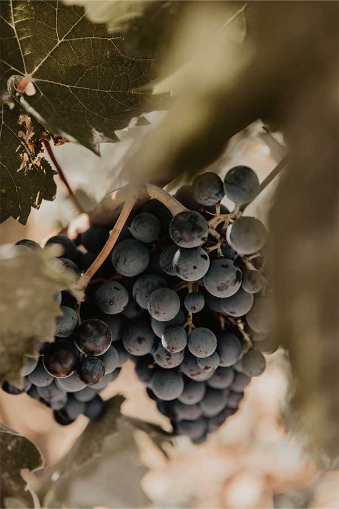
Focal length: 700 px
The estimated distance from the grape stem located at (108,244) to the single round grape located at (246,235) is 5.3 cm.
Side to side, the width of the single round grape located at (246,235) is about 1.3 cm.
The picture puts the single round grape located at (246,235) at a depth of 22.2 cm.
